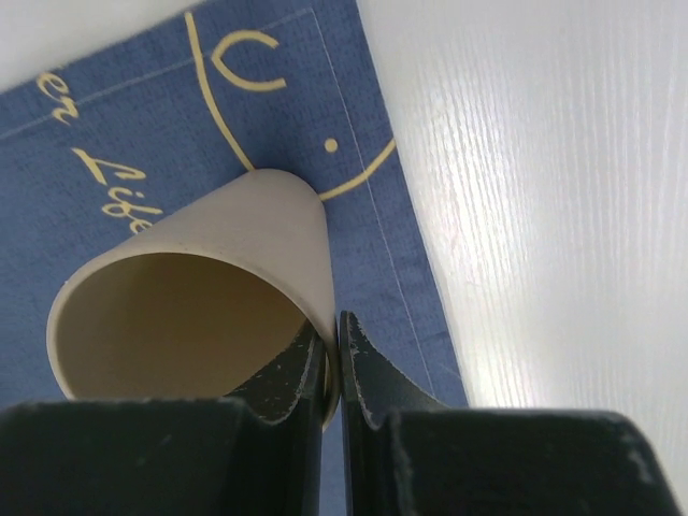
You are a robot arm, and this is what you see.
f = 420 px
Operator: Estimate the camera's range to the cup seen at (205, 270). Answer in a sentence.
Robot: The distance from the camera to the cup seen at (205, 270) is 7.9 inches.
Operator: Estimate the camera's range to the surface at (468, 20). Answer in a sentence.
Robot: The distance from the camera to the surface at (468, 20) is 7.9 inches.
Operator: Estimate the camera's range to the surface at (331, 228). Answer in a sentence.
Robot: The distance from the camera to the surface at (331, 228) is 9.6 inches.
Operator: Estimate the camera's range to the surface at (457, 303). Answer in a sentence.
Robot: The distance from the camera to the surface at (457, 303) is 10.4 inches.
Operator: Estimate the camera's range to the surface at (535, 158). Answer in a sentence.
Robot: The distance from the camera to the surface at (535, 158) is 8.9 inches.
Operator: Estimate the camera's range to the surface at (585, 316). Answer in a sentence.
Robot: The distance from the camera to the surface at (585, 316) is 10.4 inches.
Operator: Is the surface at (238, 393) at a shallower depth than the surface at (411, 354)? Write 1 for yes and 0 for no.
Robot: 1
